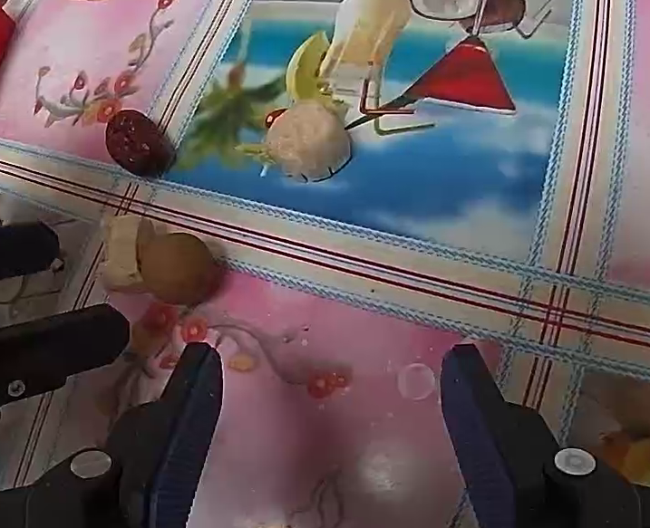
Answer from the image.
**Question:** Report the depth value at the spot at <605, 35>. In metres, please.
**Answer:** about 0.157 metres

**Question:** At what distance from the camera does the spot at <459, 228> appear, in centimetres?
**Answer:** about 15.3 centimetres

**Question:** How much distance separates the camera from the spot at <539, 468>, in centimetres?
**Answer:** about 7.8 centimetres

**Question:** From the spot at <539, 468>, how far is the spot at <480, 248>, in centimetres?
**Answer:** about 8.1 centimetres

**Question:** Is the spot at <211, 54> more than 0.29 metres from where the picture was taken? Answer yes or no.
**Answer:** no

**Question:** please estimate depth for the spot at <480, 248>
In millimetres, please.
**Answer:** about 149 millimetres

